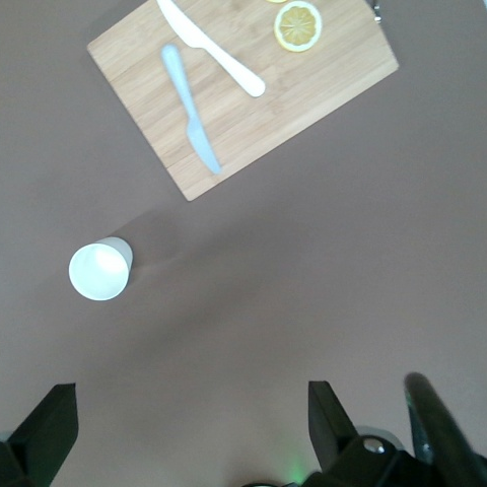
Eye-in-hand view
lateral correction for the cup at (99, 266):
Left
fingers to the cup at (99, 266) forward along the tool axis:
34.8 centimeters
